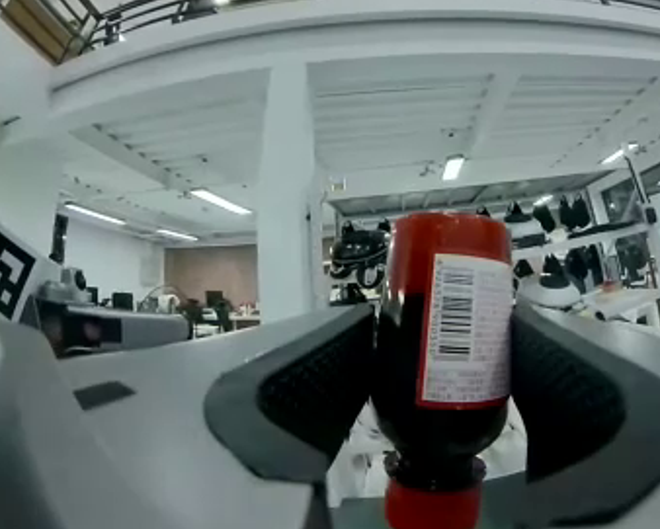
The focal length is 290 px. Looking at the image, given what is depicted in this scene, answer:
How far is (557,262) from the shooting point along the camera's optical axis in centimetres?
174.3

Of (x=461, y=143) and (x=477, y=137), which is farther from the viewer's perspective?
(x=461, y=143)

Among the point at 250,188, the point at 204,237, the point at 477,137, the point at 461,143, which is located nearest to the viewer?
the point at 477,137

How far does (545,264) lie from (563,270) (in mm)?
149

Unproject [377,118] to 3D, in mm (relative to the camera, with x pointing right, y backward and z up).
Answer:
(387, -2550, 1352)

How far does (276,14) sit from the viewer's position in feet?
4.920

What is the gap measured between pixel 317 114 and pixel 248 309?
18.878 feet

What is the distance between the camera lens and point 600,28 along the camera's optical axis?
1024mm

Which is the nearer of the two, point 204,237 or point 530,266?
point 530,266

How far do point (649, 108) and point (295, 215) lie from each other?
3963 mm

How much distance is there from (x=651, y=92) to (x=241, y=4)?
13.921ft

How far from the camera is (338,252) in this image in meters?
1.627

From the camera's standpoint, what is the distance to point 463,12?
1226 millimetres

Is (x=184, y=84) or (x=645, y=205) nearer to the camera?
(x=645, y=205)

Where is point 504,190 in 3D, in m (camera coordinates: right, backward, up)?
(1.052, -1.564, 0.417)

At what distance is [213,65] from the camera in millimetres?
1686

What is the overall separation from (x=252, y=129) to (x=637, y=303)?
3416 millimetres

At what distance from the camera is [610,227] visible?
1.162 m

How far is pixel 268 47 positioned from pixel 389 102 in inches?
45.11

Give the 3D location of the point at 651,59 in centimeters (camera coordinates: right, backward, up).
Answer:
(222.1, -91.6, 134.7)

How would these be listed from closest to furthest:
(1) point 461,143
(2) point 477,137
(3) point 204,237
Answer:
(2) point 477,137 → (1) point 461,143 → (3) point 204,237

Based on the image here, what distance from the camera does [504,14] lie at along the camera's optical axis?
1.166m

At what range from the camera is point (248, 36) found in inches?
64.37
